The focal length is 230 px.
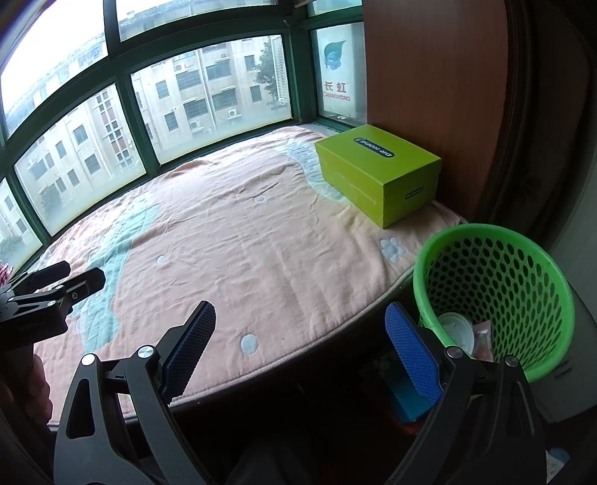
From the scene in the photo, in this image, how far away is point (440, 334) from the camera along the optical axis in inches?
7.08

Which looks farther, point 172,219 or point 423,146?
point 172,219

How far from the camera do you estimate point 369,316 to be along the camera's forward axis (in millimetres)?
262

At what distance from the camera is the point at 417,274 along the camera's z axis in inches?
9.79

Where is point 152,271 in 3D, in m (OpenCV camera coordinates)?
(-0.265, 0.055, 0.348)

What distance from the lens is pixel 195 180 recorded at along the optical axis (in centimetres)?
58.0

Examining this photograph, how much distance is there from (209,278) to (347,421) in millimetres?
385

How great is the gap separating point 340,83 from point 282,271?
97.7 cm

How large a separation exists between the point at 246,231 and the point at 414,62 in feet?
1.402

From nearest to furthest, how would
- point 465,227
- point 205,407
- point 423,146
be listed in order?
point 205,407, point 465,227, point 423,146

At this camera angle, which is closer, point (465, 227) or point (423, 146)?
point (465, 227)

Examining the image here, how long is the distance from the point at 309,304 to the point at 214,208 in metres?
0.306

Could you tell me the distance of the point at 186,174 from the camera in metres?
0.624

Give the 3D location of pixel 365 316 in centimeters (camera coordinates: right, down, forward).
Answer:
(7.7, 9.1, 25.7)

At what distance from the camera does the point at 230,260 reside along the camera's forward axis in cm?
34.6

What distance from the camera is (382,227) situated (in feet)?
1.150

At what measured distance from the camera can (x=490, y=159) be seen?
245 mm
